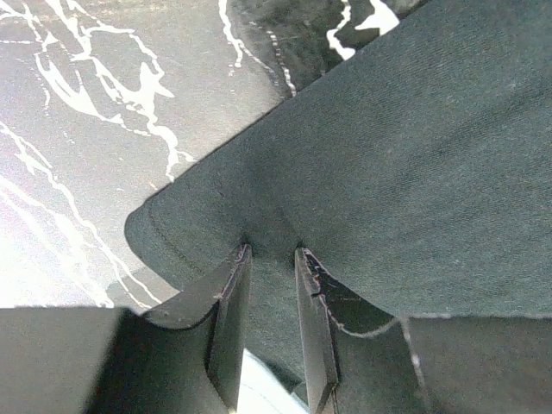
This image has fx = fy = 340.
Which one's nearer, the black cloth @ (414,155) or the point at (108,175)?

The black cloth @ (414,155)

What depth does the camera see the point at (218,213) at? Round it.

15 cm

Next, the distance between the point at (394,308) and the black cloth @ (414,155). Round it.

7 cm

The point at (108,175) from the point at (127,67), distance? Round it.

6 cm

From this vantage point, how far off is the point at (127,67)? Round it.

13 cm

Am I right that the point at (460,34) is closer to the camera than the point at (394,308), or not? (yes/no)

Yes

If I'm looking through this camera, how far away is the point at (265,119)? Round it.

12 cm

